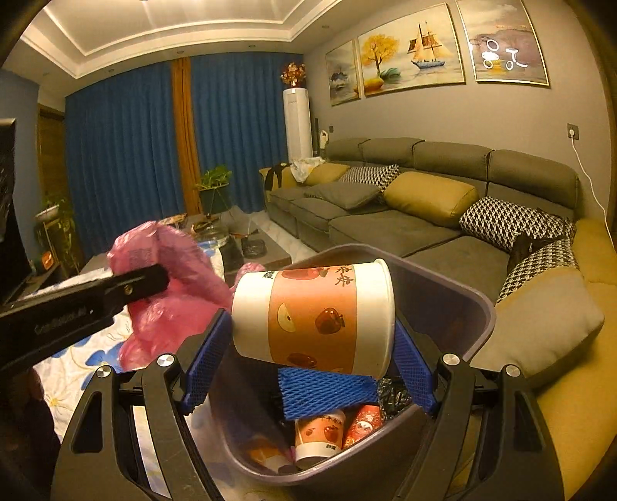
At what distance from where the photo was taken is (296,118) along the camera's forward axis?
2.829m

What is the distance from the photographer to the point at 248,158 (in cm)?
303.9

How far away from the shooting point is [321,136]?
9.918 ft

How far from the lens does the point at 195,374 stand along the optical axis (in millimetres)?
69

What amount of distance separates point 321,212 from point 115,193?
2750 mm

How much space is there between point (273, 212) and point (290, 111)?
1494 millimetres

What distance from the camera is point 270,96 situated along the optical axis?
2.838 meters

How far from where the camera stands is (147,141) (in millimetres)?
2323

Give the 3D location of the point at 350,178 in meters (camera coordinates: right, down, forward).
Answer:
(0.382, -0.644, 1.997)

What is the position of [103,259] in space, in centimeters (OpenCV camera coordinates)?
(-262.7, 8.9, 224.8)

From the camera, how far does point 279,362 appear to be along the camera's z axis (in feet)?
0.379

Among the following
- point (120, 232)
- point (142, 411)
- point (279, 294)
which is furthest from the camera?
point (120, 232)

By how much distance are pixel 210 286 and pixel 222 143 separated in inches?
126.96

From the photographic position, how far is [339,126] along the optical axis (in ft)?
8.726

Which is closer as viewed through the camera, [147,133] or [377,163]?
[377,163]

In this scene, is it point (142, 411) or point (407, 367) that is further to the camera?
point (142, 411)

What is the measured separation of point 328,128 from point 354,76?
2.865ft
